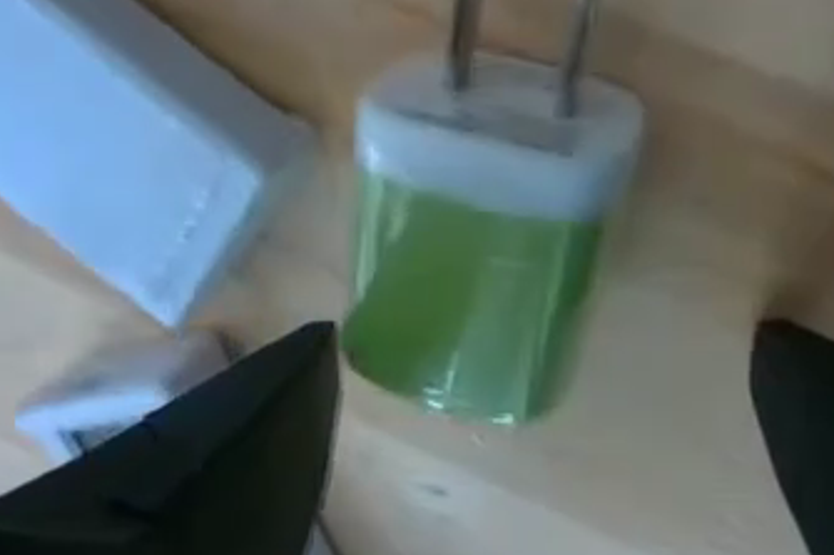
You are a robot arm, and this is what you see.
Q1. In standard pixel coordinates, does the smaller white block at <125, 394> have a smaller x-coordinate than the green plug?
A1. yes

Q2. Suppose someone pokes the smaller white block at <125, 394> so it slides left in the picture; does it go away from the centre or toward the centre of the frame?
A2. away from the centre

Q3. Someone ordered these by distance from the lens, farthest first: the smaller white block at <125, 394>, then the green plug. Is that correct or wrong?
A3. correct

